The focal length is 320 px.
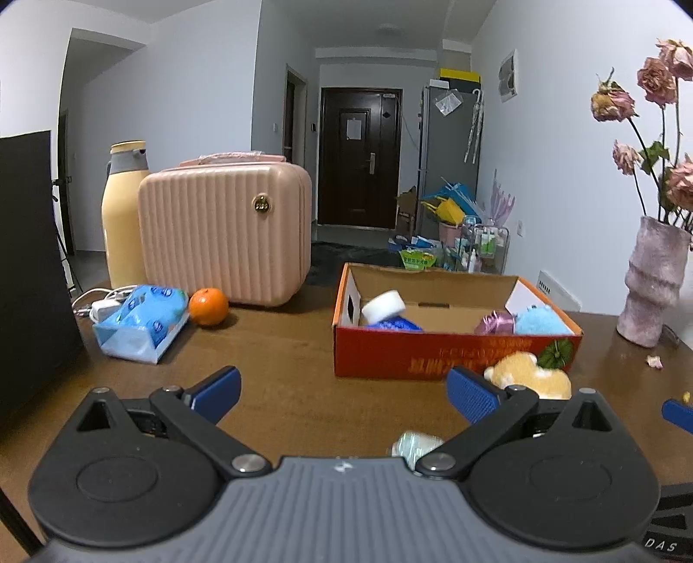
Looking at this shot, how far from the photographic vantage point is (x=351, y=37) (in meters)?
3.240

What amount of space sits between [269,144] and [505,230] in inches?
89.18

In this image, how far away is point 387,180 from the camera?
4571mm

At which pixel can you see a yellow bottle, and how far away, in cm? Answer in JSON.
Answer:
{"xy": [124, 217], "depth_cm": 51.5}

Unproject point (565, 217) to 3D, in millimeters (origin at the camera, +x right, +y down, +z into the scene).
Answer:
(965, -314, 1156)

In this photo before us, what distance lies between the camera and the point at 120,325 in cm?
34.7

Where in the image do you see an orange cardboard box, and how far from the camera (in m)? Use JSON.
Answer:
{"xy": [451, 355], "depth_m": 0.355}

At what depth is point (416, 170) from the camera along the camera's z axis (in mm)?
4448

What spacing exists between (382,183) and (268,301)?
443.2cm

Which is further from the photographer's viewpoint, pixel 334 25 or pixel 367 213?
pixel 367 213

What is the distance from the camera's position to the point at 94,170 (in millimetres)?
2749

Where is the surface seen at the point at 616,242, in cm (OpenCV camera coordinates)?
(89.9, -15.3, 77.9)

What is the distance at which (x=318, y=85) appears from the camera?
408.9 centimetres

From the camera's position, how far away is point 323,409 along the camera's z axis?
0.325 meters

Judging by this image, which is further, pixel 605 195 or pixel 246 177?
pixel 605 195

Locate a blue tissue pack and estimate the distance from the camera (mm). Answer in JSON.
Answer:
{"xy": [143, 321], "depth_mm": 364}

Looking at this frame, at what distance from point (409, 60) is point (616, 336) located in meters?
4.642

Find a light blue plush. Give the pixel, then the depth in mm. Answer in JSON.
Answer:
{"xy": [537, 321], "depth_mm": 383}

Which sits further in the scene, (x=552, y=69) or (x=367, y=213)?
(x=367, y=213)

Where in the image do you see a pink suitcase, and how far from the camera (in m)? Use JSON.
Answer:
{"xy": [225, 234], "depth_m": 0.484}

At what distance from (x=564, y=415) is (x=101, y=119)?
421.7cm

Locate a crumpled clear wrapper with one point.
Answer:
[416,444]

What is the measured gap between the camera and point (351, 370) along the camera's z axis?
373 mm
